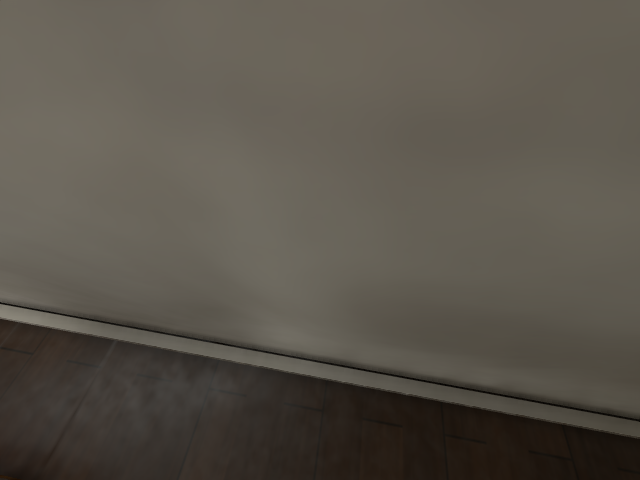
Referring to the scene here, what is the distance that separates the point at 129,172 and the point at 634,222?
1.157 ft

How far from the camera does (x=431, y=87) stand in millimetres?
112

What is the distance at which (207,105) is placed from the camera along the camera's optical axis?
0.449 feet

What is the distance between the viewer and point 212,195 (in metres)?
0.203

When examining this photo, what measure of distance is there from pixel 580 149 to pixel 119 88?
24.4cm

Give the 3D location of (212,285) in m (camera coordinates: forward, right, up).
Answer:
(0.399, -0.173, -0.073)

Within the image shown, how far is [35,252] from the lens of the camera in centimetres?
40.4

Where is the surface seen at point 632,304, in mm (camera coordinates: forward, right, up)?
(239, 301, -62)

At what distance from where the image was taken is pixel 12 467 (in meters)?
0.777

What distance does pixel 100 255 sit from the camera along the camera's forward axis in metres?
0.366

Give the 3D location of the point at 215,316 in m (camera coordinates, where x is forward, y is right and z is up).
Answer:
(0.592, -0.249, -0.182)

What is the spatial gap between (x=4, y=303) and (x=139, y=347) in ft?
2.122

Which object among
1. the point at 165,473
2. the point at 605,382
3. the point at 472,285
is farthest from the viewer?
the point at 165,473

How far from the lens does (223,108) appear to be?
0.137 m

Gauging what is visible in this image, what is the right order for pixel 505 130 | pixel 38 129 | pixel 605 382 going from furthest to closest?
1. pixel 605 382
2. pixel 38 129
3. pixel 505 130

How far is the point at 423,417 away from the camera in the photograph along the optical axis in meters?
0.876

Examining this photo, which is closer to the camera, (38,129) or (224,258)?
(38,129)

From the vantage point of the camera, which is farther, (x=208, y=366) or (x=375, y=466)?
(x=208, y=366)

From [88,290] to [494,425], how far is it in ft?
4.261

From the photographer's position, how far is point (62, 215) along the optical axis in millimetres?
277

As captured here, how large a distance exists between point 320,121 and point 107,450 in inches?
47.90

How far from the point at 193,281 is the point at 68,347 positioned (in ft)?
3.347

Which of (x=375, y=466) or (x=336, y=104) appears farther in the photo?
(x=375, y=466)
